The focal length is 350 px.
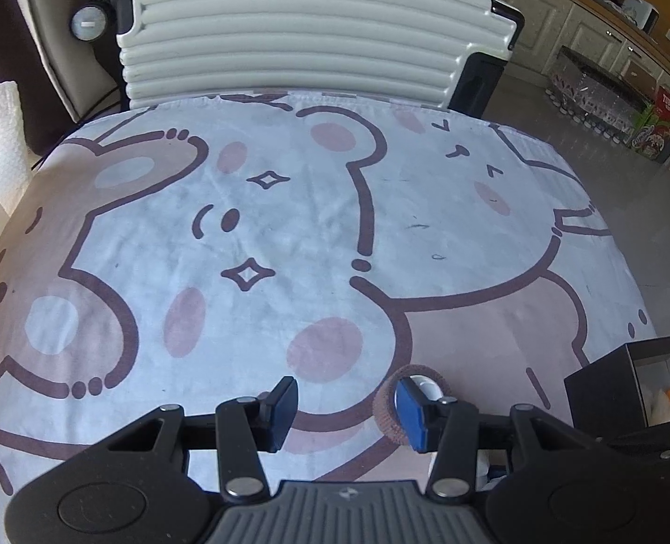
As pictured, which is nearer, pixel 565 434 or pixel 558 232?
pixel 565 434

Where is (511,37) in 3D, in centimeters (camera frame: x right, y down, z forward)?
(21.6, -30.4, 32.5)

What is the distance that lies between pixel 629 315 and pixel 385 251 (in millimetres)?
285

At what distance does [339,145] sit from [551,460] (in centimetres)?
33.5

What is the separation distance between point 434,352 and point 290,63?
0.352 metres

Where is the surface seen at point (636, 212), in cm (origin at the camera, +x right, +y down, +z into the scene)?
(91.1, -21.2, 75.5)

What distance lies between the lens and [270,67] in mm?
359

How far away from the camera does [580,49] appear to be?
96.0cm

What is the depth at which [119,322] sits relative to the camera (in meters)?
0.211

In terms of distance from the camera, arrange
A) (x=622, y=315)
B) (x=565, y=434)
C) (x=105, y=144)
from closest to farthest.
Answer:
1. (x=565, y=434)
2. (x=622, y=315)
3. (x=105, y=144)

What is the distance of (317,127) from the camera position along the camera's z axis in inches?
13.90

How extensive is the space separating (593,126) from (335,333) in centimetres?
144.1

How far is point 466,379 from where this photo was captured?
217 millimetres

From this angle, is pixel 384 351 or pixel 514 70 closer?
pixel 384 351

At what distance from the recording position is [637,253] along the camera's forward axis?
24.95 inches

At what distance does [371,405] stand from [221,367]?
95 millimetres

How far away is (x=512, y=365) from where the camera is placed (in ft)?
0.742

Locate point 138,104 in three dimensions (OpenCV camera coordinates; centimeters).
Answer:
(-25.2, -22.1, 36.0)

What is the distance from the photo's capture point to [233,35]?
31.5cm

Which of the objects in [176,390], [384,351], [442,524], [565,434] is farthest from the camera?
[384,351]

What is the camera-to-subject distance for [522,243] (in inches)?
11.87

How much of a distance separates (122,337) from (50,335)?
0.233ft

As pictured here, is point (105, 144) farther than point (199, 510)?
Yes
